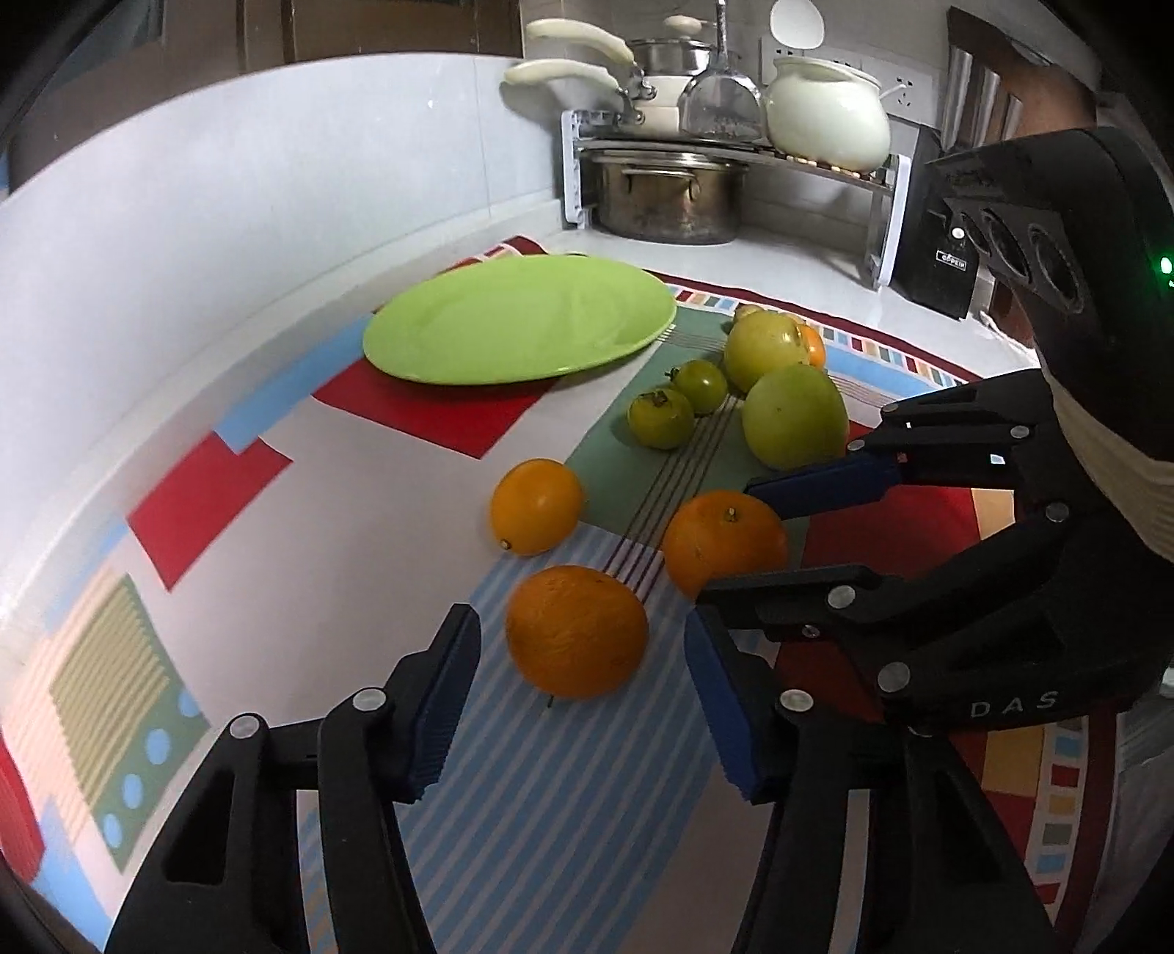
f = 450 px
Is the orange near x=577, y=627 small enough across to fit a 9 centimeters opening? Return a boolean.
true
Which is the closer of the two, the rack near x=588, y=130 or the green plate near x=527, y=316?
the green plate
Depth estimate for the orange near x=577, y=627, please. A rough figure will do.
11 centimeters
